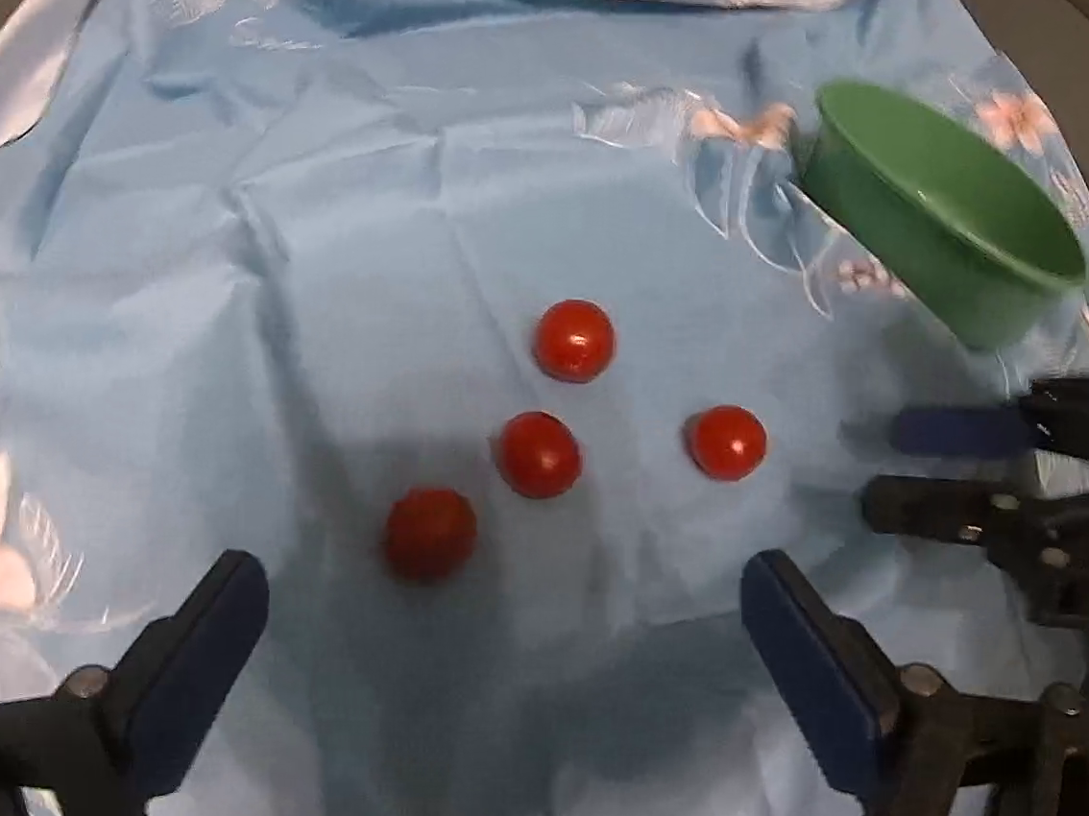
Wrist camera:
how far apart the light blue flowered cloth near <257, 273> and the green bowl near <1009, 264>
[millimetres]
Looks like 342mm.
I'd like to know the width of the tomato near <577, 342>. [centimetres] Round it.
3cm wide.
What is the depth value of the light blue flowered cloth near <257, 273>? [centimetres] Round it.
Estimated at 22cm.
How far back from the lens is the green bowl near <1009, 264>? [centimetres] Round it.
About 20cm.
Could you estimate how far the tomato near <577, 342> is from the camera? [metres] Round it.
Estimated at 0.22m.
